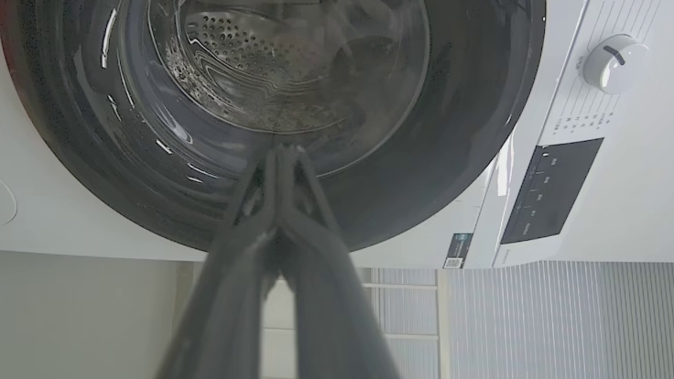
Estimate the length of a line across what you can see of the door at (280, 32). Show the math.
True span ≈ 49.4 cm
Endpoints: (1, 32), (543, 32)
Span in the image = 543 - 1 = 542 px
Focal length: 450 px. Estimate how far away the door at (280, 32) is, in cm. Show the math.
Distance = focal length × true span / span in the image = 450 × 49.4 / 542 = 41.0 cm
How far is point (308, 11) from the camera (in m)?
0.470
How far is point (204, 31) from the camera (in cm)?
49.6
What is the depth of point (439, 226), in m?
0.565
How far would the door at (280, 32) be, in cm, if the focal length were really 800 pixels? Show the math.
Distance = focal length × true span / span in the image = 800 × 49.4 / 542 = 72.9 cm
